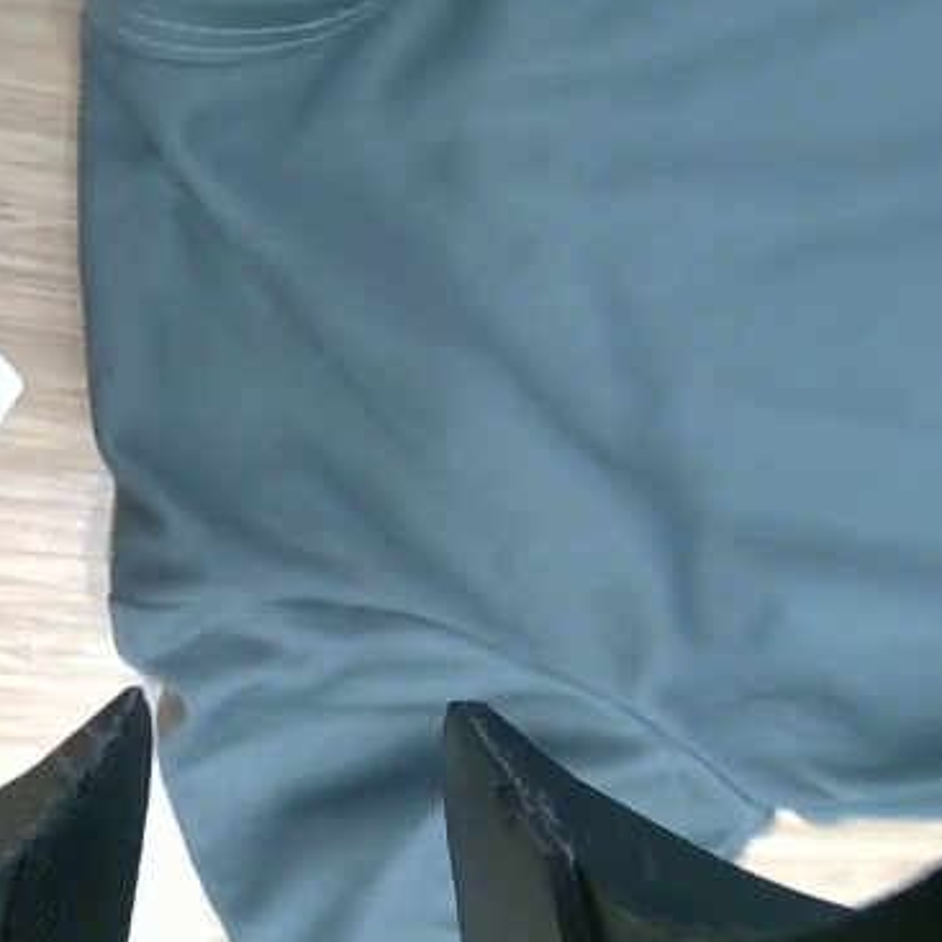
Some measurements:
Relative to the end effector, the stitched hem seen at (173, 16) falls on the left.
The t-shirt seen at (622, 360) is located 11.0 centimetres from the end effector's fingertips.
